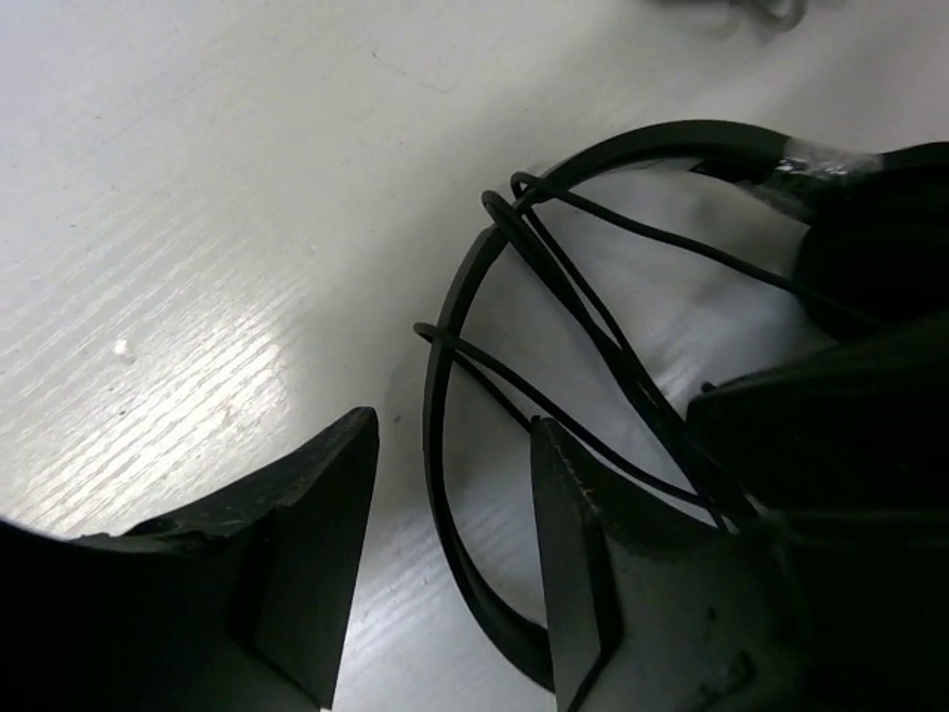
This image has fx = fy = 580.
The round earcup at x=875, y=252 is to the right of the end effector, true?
yes
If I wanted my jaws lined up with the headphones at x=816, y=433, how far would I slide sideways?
Just about 0.067 meters to the right.
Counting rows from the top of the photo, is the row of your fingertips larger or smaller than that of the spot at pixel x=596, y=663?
The row number is smaller for the fingertips.
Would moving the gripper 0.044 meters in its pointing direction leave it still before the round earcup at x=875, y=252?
no
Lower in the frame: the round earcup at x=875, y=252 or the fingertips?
The fingertips are lower in the frame.
